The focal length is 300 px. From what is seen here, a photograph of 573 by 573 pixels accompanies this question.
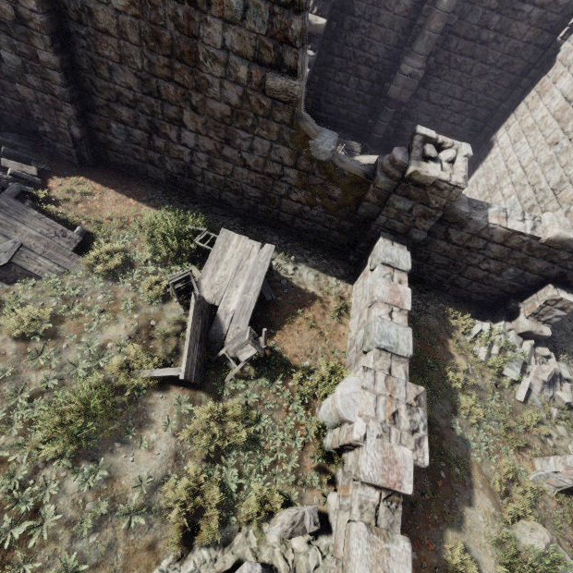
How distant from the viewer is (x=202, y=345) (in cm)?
611

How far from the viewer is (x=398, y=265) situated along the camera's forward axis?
704 cm

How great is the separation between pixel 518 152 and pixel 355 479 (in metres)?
12.9

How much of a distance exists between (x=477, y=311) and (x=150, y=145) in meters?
10.9

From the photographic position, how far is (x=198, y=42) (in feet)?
19.4

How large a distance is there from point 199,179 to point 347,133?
9.96m

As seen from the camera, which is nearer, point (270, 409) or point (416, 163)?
point (270, 409)

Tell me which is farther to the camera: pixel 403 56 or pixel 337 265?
pixel 403 56

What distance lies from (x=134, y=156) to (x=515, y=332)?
12.1 meters

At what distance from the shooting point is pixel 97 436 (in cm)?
487

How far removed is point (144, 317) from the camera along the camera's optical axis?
6332mm

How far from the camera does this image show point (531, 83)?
11892 millimetres

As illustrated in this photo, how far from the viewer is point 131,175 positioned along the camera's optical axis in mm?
8924

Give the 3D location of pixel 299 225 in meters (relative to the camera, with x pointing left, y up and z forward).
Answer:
(-0.40, 1.84, 8.88)

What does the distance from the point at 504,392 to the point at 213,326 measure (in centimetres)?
768

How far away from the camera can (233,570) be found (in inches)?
166

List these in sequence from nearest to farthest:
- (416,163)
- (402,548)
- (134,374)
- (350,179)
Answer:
1. (402,548)
2. (134,374)
3. (416,163)
4. (350,179)

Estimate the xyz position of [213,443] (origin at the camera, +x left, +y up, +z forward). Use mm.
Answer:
(1272, -2743, 5166)

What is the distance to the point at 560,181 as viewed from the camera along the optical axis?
29.2 ft

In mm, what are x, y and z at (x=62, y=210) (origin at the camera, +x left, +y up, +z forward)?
(5657, 1921, 7465)

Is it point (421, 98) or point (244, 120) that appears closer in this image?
point (244, 120)

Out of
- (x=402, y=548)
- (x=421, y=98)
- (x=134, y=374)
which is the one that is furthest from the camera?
(x=421, y=98)

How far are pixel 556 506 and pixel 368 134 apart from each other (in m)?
15.3
